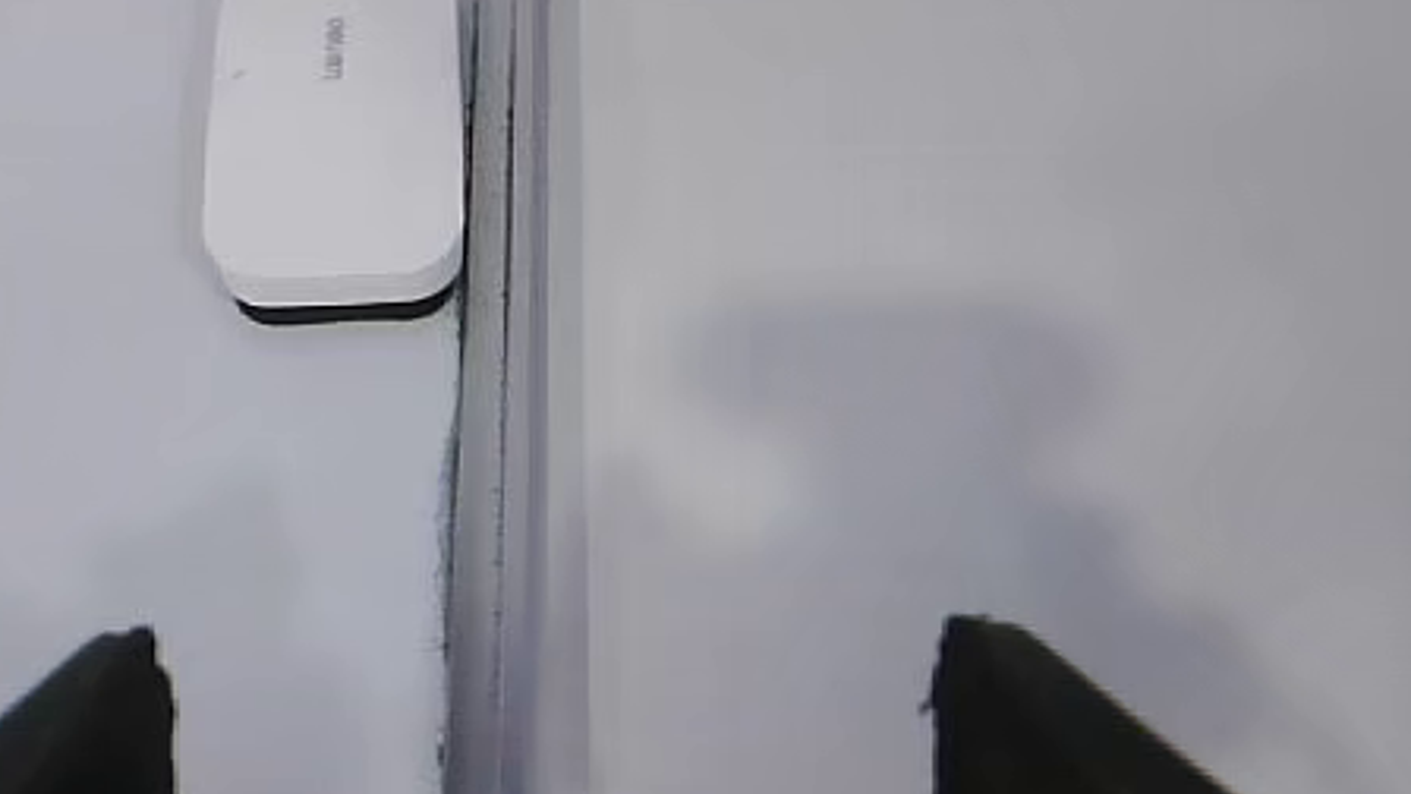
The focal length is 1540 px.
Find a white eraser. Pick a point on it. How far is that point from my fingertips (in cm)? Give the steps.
Where the fingertips would meet: at (549, 724), depth ≈ 12.1 cm
White eraser: at (338, 111), depth ≈ 37.1 cm
Ahead = object depth − fingertip depth = 37.1 − 12.1 = 25.0 cm
Right of the fingertips ≈ -5.3 cm
Down from the fingertips ≈ -9.5 cm
Straight-line distance = √(ahead² + right² + down²) = √(25.0² + (-5.3)² + (-9.5)²) = 27.3 cm
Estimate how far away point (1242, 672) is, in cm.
33.3
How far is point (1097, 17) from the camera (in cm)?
45.9
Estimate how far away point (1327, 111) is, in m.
0.435
